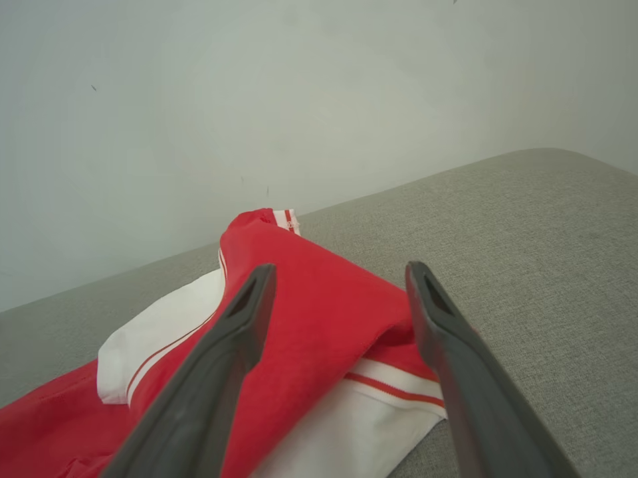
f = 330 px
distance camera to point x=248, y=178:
58.6 cm
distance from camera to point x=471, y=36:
47.7 cm
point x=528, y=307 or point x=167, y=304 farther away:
Point x=167, y=304
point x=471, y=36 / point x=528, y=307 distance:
46.1 cm
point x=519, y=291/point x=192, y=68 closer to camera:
Point x=519, y=291
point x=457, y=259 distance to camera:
26.6 cm
